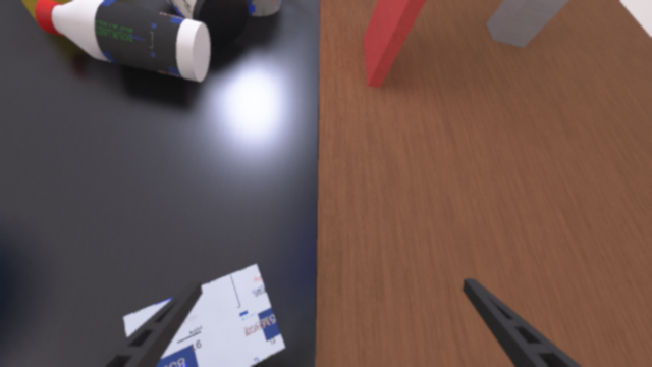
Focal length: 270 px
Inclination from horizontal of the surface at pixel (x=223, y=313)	0 degrees
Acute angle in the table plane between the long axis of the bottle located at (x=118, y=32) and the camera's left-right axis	4 degrees
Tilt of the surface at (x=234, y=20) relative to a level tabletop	90 degrees
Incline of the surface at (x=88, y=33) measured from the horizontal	61 degrees
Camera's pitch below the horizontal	60 degrees
